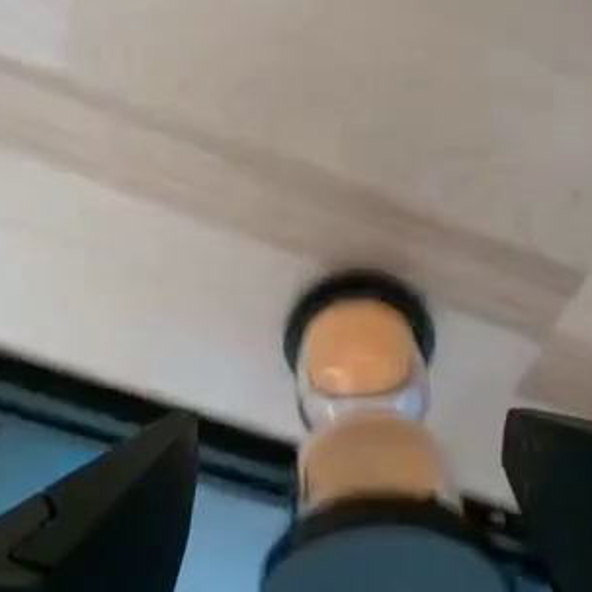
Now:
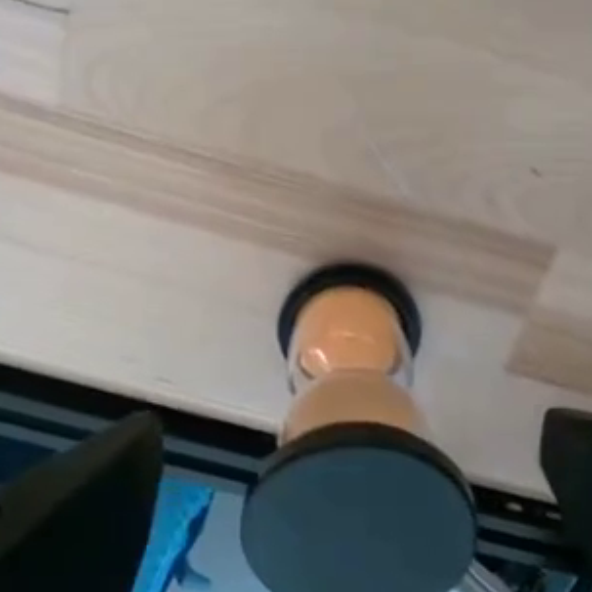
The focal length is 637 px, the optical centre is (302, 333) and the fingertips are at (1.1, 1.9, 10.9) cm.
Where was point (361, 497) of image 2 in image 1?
[397, 574]
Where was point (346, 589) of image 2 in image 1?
out of view
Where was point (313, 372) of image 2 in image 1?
[326, 392]
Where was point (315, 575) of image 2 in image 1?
out of view
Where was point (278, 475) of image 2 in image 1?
[309, 546]
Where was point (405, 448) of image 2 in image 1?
[438, 526]
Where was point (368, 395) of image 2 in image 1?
[393, 451]
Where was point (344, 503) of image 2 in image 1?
[378, 578]
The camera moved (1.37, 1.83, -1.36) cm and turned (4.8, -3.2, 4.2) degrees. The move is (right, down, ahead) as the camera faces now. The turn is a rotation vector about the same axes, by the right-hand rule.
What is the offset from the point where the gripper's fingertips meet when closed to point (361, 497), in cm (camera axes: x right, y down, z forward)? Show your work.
Match in image 1: (397, 574)
Lens distortion: small
Corrected for the turn = (397, 574) rotated by (-4.8, 3.2, -4.2) degrees = (458, 631)
Disparity in y = 631 - 497 = 134 px
Pixels from centre = 631 - 333 = 298 px
Depth = (focal length * move down - pixels from centre * move ahead) / disparity = (637 * 1.83 - 298 * (-1.36)) / 134 = (1165.71 - (-405.28)) / 134 = 1570.99 / 134 = 11.7 cm
Right of the camera = (x - centre x) * depth / focal length = (361 - 302) * 11.7 / 637 = 1.1 cm
Down from the camera = (y - centre y) * depth / focal length = (497 - 333) * 11.7 / 637 = 3.0 cm
Offset = (right, down, depth) - fingertips = (1.1, 3.0, 11.7) - (1.1, 1.9, 10.9) = (0.0, 1.1, 0.8) cm
Would closing now pinch that exact spot? maybe
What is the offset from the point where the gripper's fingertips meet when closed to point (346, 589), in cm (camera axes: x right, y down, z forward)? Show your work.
Match in image 1: out of view, so can't triangulate
Depth: about 12.9 cm
Right of the camera = (x - centre x) * depth / focal length = (346 - 302) * 12.9 / 637 = 0.9 cm
Down from the camera = (y - centre y) * depth / focal length = (589 - 333) * 12.9 / 637 = 5.2 cm
Offset = (right, down, depth) - fingertips = (0.9, 5.2, 12.9) - (1.1, 1.9, 10.9) = (-0.2, 3.3, 2.0) cm
Would closing now pinch that exact spot? no
